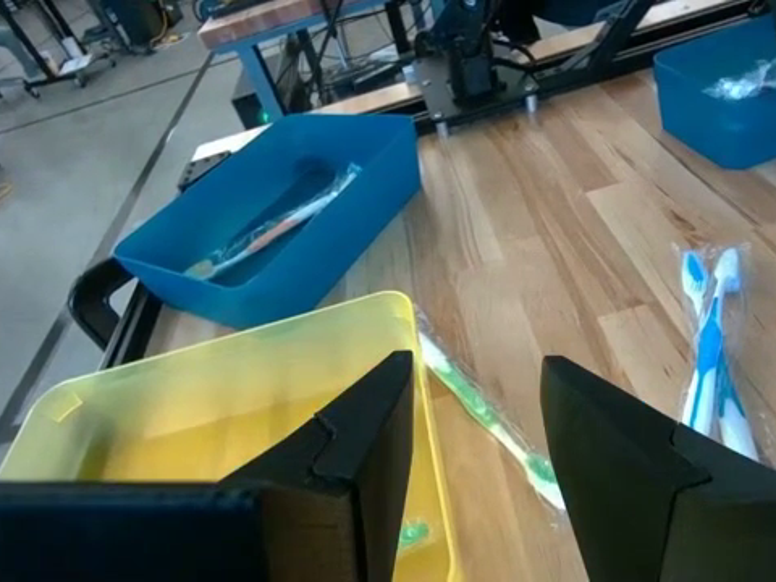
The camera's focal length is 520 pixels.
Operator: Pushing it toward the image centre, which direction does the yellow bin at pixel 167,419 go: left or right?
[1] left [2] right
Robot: [2]
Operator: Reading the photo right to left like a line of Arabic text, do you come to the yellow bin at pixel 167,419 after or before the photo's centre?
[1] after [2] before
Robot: [1]
